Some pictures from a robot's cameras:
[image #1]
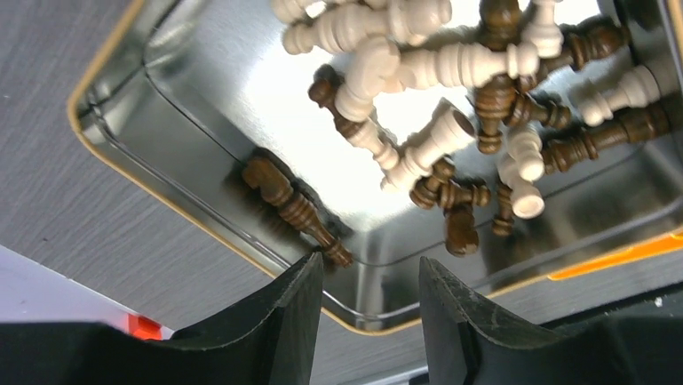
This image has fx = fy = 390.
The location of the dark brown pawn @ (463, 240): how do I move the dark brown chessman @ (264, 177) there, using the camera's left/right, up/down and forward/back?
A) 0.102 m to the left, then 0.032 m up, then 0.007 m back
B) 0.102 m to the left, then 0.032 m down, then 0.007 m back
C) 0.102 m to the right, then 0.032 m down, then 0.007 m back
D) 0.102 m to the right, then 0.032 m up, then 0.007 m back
C
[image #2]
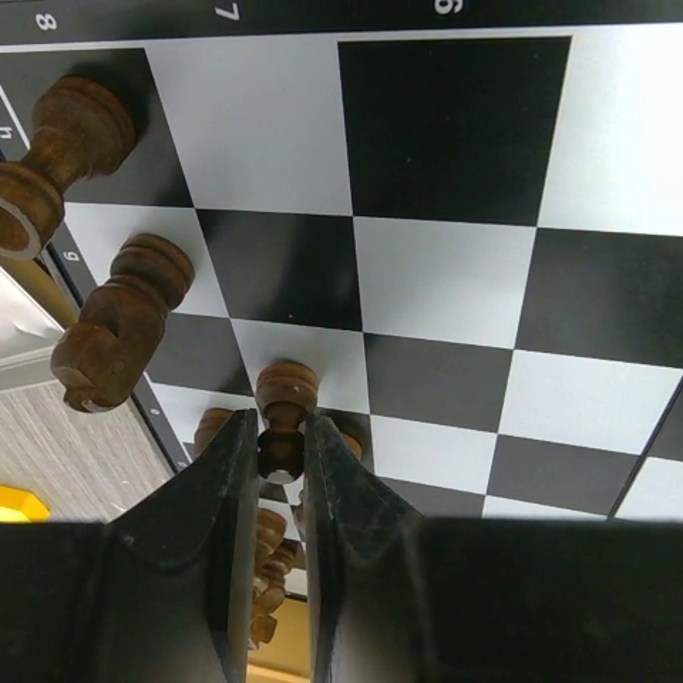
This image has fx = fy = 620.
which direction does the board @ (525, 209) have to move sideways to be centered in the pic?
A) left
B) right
A
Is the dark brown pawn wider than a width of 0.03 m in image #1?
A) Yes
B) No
B
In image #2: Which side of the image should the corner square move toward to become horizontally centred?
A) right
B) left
B
